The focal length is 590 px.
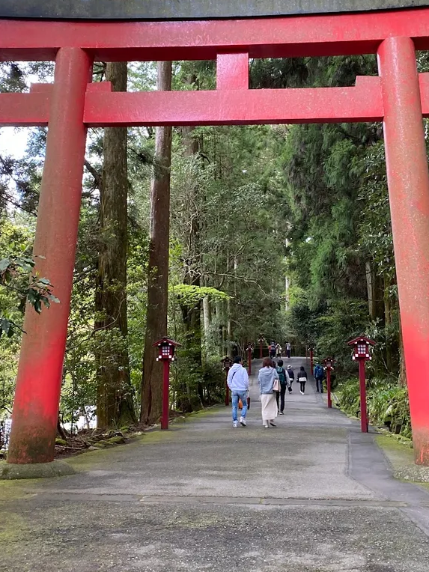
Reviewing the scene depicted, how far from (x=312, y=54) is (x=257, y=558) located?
5.44 metres

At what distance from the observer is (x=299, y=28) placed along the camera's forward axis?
6350 millimetres

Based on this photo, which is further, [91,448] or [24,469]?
[91,448]

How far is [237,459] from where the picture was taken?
279 inches

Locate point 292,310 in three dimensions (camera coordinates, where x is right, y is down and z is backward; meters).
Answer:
(5.48, 1.67, -41.04)

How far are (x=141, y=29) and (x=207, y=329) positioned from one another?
15854 millimetres

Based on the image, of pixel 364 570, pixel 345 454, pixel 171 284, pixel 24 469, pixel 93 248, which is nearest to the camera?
pixel 364 570

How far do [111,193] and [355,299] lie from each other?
379 inches

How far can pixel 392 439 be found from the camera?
8.86m

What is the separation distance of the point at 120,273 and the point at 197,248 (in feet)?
25.1

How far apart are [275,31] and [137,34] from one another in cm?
158

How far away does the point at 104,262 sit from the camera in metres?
10.6

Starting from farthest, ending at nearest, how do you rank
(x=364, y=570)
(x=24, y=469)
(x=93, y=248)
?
(x=93, y=248) > (x=24, y=469) > (x=364, y=570)

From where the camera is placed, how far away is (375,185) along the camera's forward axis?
39.4 feet

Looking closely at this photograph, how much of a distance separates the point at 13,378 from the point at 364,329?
1035cm

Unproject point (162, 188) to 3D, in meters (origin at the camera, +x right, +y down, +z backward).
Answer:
(-1.17, -2.20, -13.16)

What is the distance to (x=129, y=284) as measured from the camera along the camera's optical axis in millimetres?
13765

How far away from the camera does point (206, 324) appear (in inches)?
870

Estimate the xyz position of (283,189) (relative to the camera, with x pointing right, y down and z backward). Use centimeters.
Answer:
(283, -399, -2368)

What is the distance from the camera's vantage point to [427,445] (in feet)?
18.4

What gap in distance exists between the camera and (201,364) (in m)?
18.9

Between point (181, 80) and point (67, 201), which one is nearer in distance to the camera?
point (67, 201)
